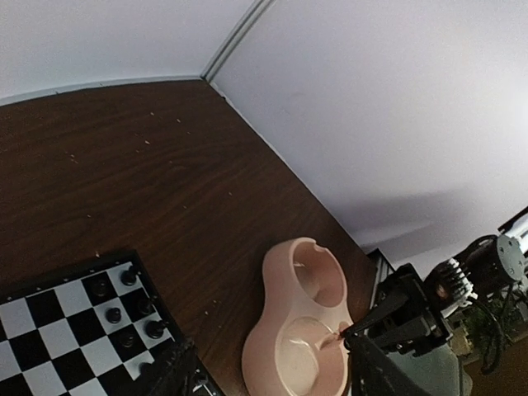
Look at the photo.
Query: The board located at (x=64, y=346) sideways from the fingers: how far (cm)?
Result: left 19.0
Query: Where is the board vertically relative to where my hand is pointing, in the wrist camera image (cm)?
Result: down 10.5
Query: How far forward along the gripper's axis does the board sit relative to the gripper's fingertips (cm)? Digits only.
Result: 4.9
